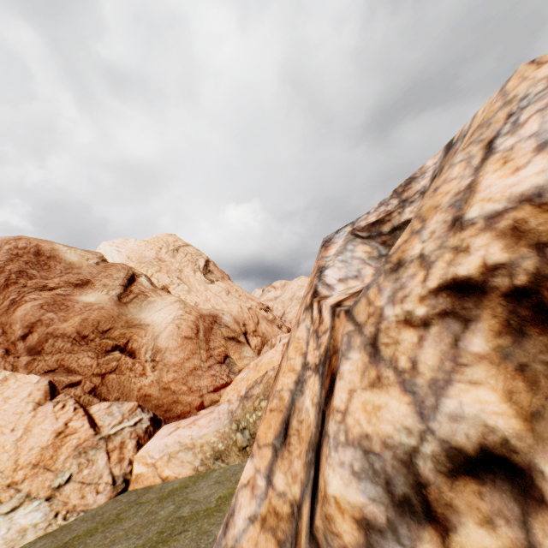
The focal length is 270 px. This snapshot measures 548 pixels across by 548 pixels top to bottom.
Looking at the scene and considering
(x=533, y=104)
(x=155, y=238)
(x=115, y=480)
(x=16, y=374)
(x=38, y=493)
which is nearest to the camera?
(x=533, y=104)

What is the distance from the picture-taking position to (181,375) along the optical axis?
52.3ft

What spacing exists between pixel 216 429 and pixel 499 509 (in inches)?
485

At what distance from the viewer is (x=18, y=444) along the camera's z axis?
10.7m

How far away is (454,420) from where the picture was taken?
215 centimetres

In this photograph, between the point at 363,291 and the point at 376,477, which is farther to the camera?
the point at 363,291

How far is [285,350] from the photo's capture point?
6.11 metres

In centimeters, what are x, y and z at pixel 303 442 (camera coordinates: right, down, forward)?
(40, 229, 374)

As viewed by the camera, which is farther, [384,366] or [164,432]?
[164,432]

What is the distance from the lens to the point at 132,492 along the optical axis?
35.9 ft

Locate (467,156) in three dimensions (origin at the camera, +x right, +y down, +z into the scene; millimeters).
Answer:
(2298, -1395, 3246)

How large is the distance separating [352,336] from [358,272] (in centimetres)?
267

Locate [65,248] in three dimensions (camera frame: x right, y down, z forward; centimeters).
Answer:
(-1315, -159, 1728)

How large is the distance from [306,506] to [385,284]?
2.69 meters

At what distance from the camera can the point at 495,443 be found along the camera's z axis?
1979 mm

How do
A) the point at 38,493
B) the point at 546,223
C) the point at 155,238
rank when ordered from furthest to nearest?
the point at 155,238 → the point at 38,493 → the point at 546,223

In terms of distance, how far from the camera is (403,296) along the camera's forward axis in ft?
9.25

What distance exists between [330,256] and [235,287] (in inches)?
899

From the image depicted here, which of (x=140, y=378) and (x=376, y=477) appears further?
(x=140, y=378)

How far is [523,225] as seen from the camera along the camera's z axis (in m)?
2.20

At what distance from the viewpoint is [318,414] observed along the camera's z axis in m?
3.49

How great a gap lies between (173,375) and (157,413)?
82.9 inches

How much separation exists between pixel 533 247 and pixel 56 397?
1790 centimetres
